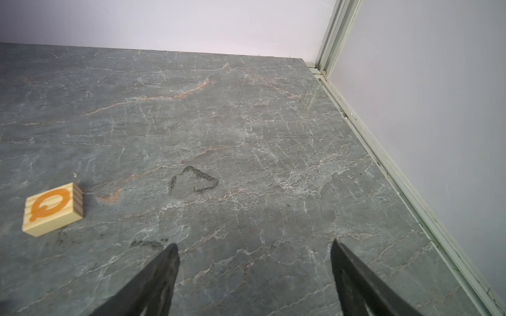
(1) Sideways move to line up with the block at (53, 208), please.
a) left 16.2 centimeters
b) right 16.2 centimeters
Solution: a
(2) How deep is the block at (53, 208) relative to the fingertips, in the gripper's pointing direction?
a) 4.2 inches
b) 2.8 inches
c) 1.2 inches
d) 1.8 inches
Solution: d
